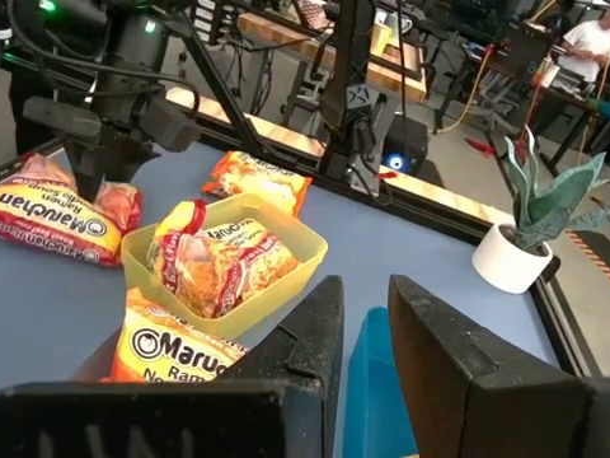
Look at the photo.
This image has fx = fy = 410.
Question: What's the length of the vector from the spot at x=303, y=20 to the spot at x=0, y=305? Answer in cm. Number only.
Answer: 130.7

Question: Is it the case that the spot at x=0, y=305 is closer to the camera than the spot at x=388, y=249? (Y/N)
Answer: Y

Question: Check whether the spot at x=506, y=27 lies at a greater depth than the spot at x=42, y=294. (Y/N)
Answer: Y

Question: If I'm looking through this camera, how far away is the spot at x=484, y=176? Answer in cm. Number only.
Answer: 332.5

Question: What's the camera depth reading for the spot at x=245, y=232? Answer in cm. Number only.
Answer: 47.1

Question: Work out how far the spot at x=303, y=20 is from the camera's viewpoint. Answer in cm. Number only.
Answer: 139.7

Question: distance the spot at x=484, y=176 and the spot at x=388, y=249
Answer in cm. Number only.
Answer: 307.2

